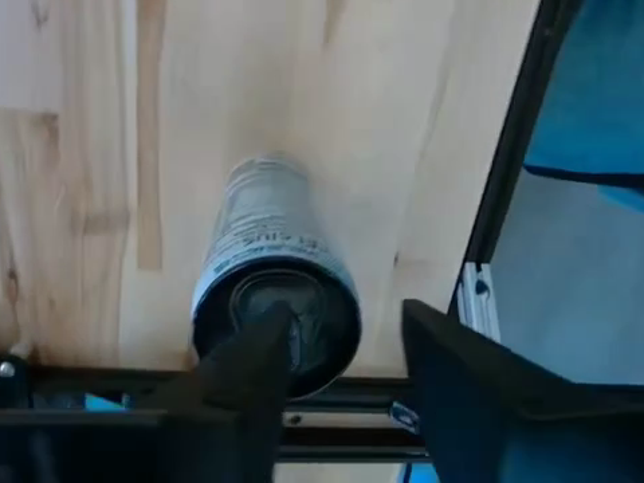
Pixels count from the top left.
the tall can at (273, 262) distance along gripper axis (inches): 1
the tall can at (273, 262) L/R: left
